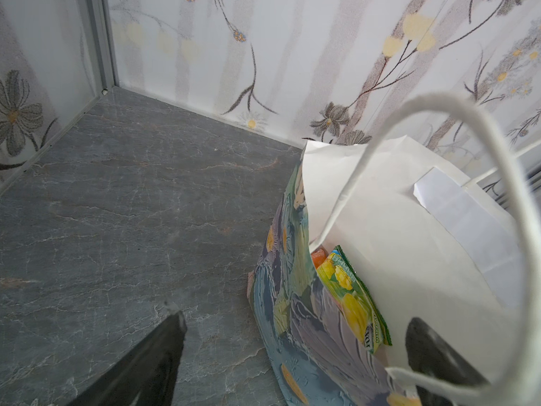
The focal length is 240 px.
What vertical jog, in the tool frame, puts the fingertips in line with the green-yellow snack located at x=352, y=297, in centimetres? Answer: 15.8 cm down.
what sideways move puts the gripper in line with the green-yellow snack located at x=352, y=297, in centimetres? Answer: 7.4 cm to the right.
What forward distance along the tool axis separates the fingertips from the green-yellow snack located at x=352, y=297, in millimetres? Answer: Approximately 149 mm.
